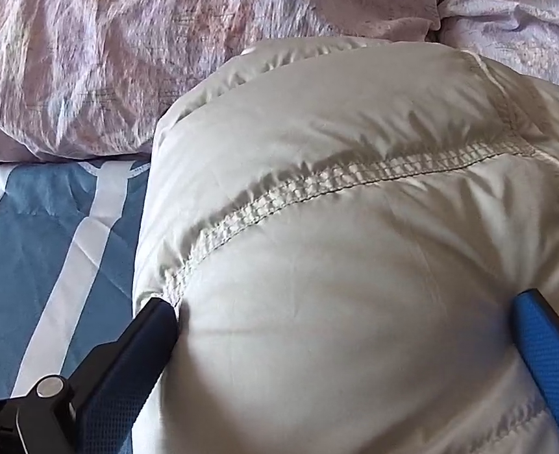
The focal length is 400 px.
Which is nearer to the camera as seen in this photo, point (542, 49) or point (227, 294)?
point (227, 294)

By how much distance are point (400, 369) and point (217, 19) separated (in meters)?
0.248

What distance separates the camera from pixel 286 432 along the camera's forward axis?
9.1 cm

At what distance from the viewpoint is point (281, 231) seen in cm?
11.7

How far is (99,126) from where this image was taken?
0.280 meters

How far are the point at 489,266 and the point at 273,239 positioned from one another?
6.6 cm

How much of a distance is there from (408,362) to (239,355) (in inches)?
1.75

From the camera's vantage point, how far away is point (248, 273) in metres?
0.115

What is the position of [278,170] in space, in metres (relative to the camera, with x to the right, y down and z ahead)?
(0.000, -0.018, 0.124)

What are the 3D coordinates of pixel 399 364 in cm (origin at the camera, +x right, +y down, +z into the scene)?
(3.0, 3.6, 9.5)

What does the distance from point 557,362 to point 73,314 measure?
23.4 cm

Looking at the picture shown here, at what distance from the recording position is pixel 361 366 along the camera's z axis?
0.095m

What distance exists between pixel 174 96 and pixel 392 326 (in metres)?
0.235

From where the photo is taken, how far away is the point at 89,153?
0.299m

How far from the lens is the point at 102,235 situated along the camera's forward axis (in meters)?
0.261

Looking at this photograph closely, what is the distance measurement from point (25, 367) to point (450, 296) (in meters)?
0.218

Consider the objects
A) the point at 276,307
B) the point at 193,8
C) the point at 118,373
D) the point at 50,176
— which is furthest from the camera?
the point at 50,176

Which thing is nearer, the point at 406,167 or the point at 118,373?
the point at 118,373

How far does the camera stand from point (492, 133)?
0.135 m

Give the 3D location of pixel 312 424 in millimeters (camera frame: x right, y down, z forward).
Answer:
(7, 49, 91)

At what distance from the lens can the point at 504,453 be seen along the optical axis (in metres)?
0.080

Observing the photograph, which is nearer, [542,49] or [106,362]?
[106,362]

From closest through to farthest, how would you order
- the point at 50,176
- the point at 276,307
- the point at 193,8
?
the point at 276,307, the point at 193,8, the point at 50,176
